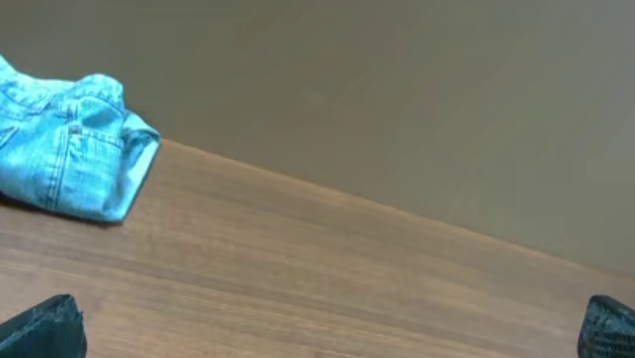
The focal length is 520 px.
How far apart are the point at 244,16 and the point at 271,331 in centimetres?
33.5

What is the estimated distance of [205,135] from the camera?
2.072ft

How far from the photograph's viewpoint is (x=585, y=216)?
27.02 inches

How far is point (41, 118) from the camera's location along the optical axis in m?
0.48

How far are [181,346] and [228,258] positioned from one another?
0.11 meters

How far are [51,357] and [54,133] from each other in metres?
0.43

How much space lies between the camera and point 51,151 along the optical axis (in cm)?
44.9

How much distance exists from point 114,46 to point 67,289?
0.31 meters

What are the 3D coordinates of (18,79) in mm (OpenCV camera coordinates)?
(-308, -103, 533)

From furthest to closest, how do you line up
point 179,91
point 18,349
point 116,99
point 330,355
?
point 179,91
point 116,99
point 330,355
point 18,349

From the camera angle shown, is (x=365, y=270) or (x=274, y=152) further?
(x=274, y=152)

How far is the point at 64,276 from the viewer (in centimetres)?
39.0

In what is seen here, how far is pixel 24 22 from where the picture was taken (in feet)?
1.86

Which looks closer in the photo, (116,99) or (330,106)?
(116,99)

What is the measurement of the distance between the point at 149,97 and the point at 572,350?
1.781 ft

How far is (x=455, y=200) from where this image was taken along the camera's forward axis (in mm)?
675

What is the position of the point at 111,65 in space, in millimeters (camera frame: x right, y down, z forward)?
(-236, -131, 590)

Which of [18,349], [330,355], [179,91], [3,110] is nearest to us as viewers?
[18,349]

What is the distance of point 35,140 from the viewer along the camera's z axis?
457 mm

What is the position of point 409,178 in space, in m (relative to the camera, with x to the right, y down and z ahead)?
(0.118, -0.002, 0.659)

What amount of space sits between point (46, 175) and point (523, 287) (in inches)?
20.47

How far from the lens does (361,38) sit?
0.57m

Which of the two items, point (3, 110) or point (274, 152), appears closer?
point (3, 110)
